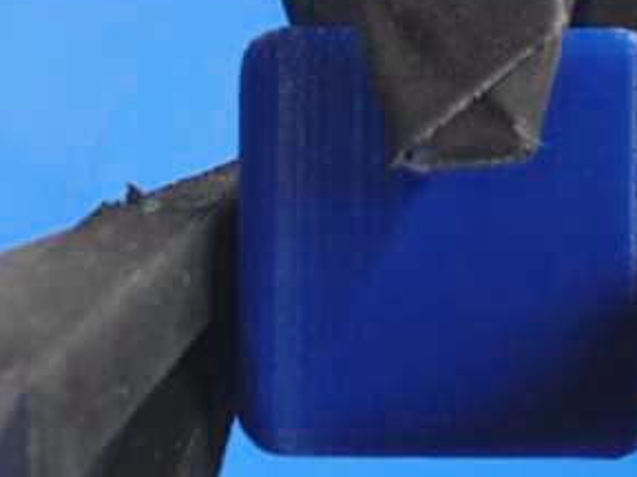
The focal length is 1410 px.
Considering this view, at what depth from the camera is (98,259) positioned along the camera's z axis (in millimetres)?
122

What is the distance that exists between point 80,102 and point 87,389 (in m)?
0.467

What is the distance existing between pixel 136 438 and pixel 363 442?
0.073 ft

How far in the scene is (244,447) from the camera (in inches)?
18.01

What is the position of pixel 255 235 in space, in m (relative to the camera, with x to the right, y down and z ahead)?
(-0.006, 0.000, 0.138)

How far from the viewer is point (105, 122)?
1.809ft

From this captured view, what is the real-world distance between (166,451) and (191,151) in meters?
0.409

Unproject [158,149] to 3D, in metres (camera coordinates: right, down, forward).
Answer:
(-0.061, -0.034, 0.542)

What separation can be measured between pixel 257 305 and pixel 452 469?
32.3 cm

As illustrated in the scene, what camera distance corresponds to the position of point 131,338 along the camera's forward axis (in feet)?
0.365

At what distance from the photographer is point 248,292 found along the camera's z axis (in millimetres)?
138

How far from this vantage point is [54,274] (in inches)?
4.60

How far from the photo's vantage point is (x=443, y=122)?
11.8cm

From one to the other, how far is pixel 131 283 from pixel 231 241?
0.082ft

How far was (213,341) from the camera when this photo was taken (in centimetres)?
14.2

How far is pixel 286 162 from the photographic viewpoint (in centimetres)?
13.7

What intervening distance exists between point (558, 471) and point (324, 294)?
1.073 ft

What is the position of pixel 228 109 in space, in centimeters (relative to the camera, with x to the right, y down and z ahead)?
(-3.5, -5.1, 55.4)
